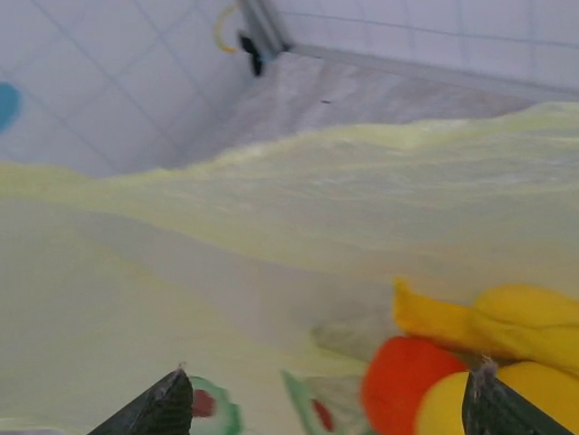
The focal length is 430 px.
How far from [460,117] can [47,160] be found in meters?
0.512

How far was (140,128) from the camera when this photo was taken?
64.7 cm

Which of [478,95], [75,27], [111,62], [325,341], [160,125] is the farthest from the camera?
[160,125]

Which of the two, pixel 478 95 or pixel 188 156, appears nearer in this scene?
pixel 478 95

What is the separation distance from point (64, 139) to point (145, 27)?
18.5 cm

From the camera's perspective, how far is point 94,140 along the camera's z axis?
2.000 feet

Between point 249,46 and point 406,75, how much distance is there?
11.70 inches

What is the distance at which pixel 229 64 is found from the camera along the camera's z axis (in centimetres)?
70.6

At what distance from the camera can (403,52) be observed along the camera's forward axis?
563mm

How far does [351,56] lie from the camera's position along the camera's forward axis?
0.615 m

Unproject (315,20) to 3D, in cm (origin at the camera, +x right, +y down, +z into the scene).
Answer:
(3.9, -28.6, 63.5)

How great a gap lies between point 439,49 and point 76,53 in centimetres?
44.7

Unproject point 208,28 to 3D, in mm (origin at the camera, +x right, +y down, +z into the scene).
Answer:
(-119, -281, 660)

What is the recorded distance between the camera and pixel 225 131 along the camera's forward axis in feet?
2.077

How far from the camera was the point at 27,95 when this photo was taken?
0.542 meters

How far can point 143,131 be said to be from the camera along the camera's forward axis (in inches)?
25.64

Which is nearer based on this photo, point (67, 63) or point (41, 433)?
point (41, 433)

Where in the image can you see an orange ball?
(408, 379)
